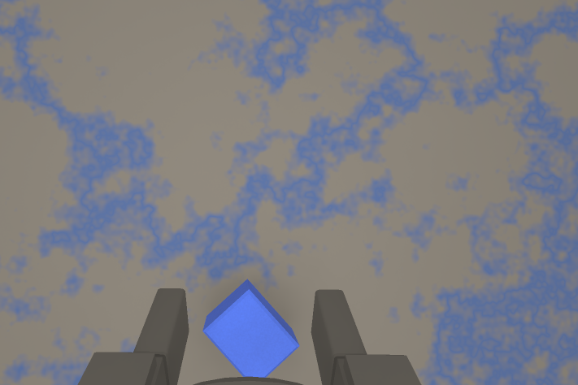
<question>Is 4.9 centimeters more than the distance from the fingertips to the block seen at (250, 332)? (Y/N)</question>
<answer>Y</answer>
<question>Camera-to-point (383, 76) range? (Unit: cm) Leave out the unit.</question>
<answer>17.0</answer>
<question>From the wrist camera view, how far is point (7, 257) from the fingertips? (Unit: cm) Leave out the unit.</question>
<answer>12.5</answer>
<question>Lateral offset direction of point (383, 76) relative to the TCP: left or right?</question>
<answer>right</answer>
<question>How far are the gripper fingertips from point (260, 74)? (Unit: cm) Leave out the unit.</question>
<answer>11.5</answer>
